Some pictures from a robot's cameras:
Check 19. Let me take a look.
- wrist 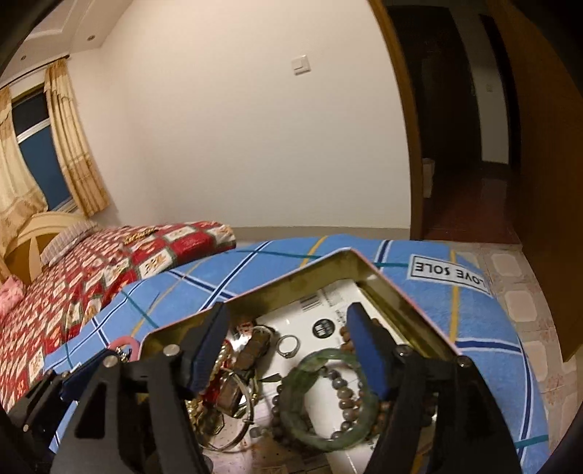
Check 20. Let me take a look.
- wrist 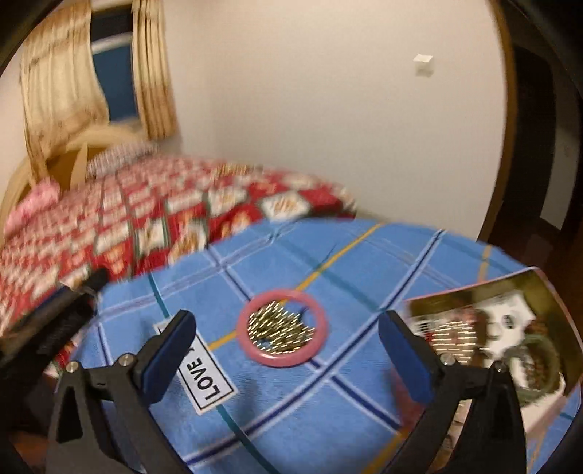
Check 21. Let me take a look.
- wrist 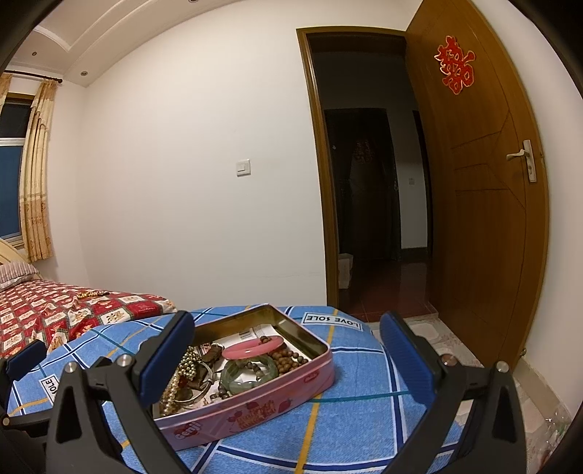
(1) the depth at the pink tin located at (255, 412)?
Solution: 0.152 metres
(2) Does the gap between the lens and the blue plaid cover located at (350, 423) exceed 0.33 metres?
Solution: No
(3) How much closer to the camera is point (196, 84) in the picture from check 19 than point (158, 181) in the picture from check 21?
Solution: 0.276 metres
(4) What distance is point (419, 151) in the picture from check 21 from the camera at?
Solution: 2.368 metres
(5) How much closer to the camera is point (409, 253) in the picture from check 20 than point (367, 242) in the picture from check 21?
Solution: 2.508 metres
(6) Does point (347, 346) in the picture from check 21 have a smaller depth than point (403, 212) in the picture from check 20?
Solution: Yes
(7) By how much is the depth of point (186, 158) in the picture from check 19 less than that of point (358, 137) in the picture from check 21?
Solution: 1.015 metres
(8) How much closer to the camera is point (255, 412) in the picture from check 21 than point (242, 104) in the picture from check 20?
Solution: 1.387 metres
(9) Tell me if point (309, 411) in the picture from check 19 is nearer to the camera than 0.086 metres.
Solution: No
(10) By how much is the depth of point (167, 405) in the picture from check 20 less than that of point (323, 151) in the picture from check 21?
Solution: 1.026 metres
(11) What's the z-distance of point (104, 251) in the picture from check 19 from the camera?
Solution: 0.637 metres
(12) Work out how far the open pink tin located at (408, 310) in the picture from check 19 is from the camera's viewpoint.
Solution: 0.113 metres
